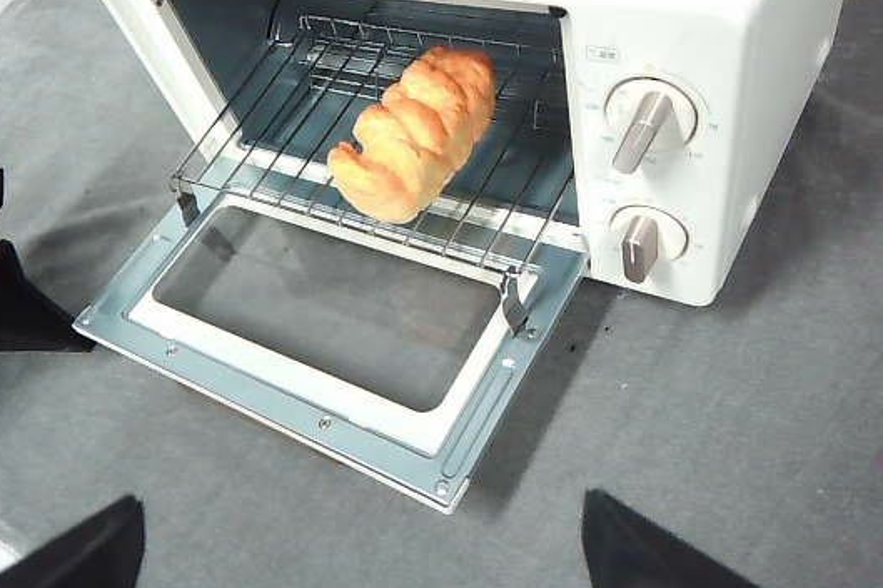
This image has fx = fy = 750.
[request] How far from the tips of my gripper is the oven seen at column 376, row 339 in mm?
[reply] 353 mm
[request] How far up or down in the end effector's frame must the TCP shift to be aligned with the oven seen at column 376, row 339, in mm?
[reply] down: 102 mm
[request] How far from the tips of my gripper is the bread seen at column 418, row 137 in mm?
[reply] 307 mm
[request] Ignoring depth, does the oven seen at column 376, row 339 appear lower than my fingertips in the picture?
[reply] no
